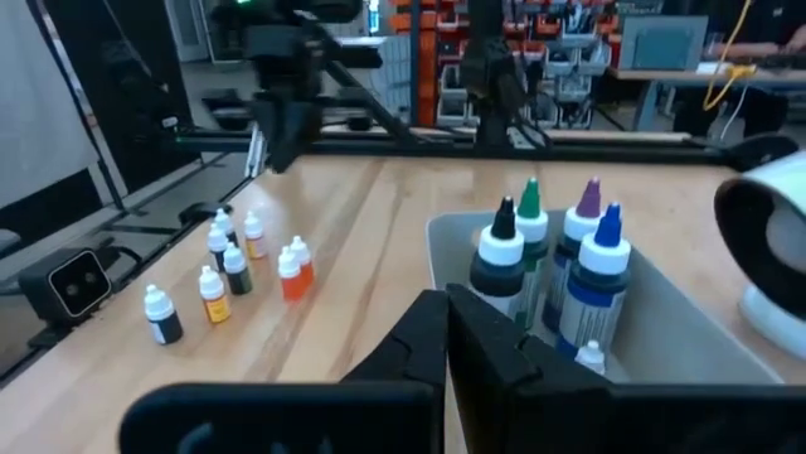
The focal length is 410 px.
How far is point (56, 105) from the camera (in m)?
1.998
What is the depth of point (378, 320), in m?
0.329
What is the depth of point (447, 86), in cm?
220.6
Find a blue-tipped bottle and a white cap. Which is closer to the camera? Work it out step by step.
Blue-tipped bottle: pixel (600, 273), depth ~ 24.0 cm
White cap: pixel (286, 260), depth ~ 34.2 cm
Depths: 24.0 < 34.2
Closer: blue-tipped bottle
